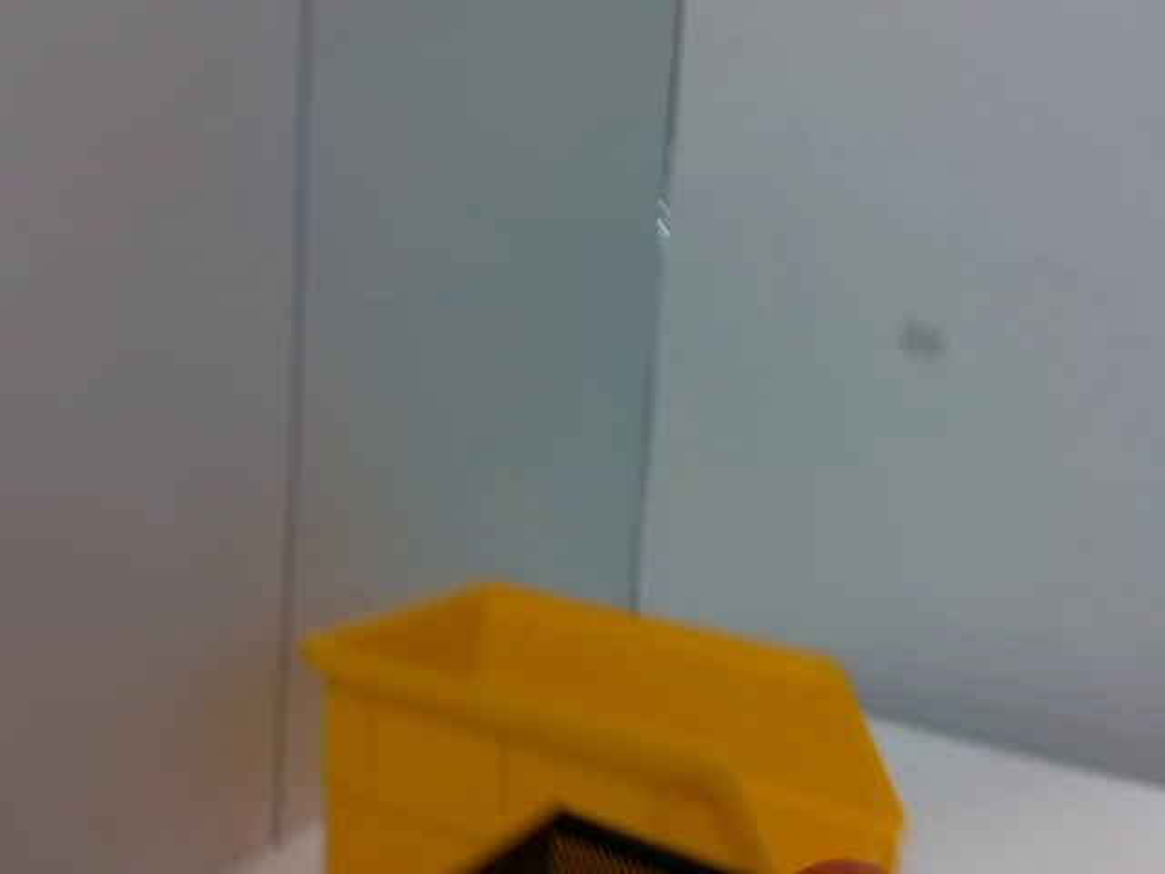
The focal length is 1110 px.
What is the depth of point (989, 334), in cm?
80.8
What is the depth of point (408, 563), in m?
0.606
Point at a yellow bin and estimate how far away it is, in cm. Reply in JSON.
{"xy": [492, 705], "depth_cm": 40.9}
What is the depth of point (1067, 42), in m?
0.781
